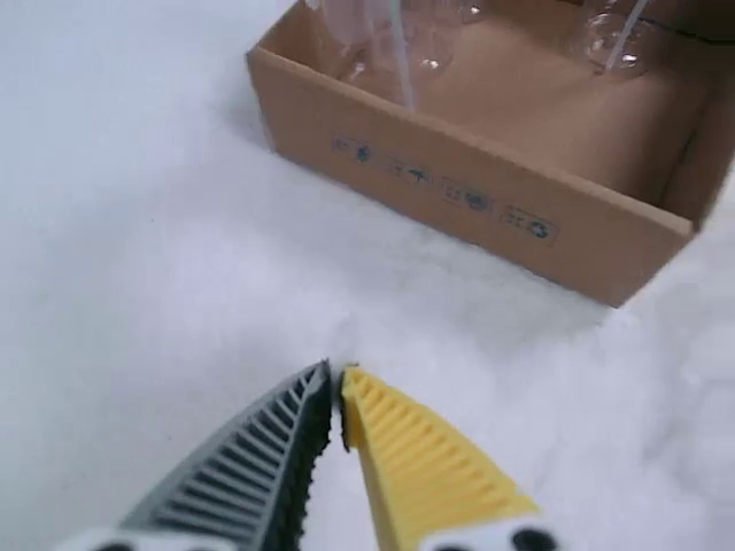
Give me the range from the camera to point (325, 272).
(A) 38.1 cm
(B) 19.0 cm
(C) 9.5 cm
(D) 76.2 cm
B
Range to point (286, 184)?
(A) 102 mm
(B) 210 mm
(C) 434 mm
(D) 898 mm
B
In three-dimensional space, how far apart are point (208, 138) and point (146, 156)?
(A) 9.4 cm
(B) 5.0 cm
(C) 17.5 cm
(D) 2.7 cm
D
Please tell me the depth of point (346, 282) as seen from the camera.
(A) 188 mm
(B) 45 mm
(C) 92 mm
A
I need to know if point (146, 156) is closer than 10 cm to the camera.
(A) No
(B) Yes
A
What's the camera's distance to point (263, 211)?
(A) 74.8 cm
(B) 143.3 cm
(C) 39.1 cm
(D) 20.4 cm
D
